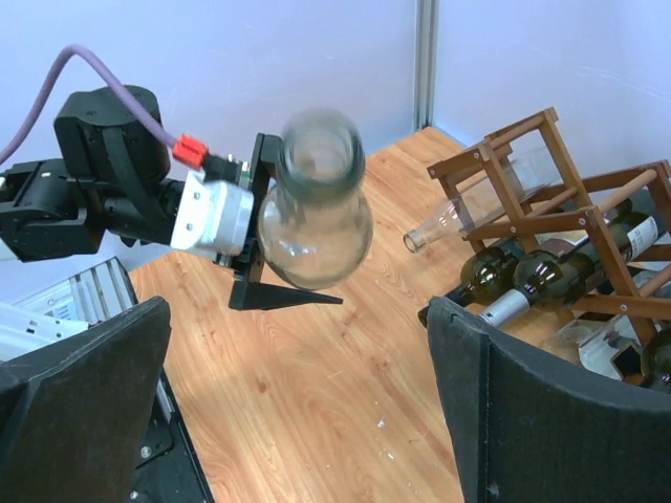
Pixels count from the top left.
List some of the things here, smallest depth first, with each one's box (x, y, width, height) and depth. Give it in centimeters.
- dark green wine bottle: [481, 189, 185, 138]; 49.3 cm
- dark green wine bottle: [417, 200, 215, 127]; 59.6 cm

